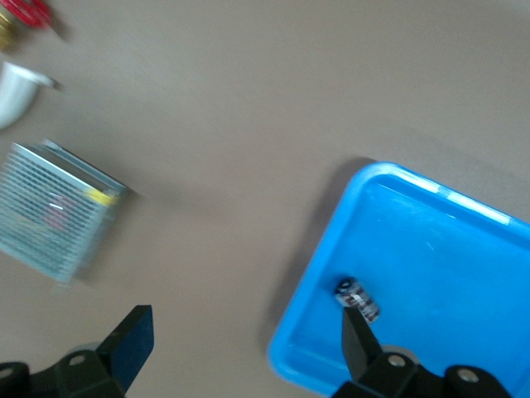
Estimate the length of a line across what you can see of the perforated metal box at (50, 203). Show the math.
True size: about 12.4 cm
Opposite edges: (19, 259), (76, 157)
Apparent size = sqrt((76 - 19)^2 + (259 - 157)^2) = 117 px
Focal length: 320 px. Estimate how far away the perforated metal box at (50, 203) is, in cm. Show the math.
Distance = focal length * true size / apparent size = 320 * 12.4 / 117 = 33.9 cm
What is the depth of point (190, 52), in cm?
32.5
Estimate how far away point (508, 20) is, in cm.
31.3
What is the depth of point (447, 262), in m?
0.357
